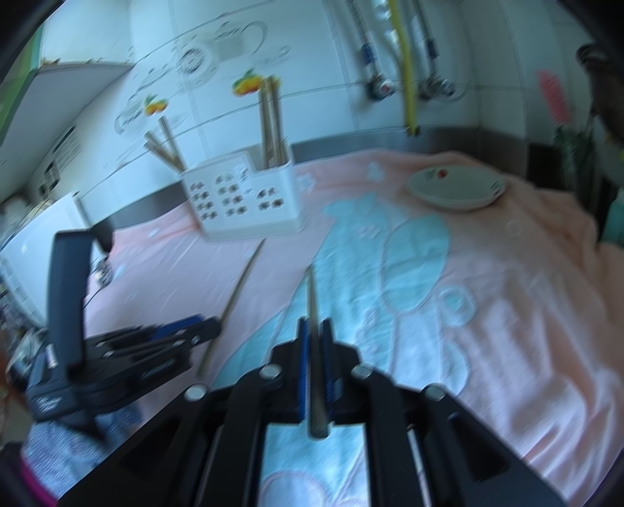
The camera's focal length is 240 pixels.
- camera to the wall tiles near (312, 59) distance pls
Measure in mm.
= 351
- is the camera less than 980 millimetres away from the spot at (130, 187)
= Yes.
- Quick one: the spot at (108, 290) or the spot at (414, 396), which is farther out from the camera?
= spot at (108, 290)
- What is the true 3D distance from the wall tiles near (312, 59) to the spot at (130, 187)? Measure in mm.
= 554
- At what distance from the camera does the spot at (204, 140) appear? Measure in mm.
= 446
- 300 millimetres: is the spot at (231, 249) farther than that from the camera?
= Yes.
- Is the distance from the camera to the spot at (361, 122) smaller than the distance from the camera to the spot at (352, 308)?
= No.
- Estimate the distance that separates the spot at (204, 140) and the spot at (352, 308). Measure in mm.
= 477
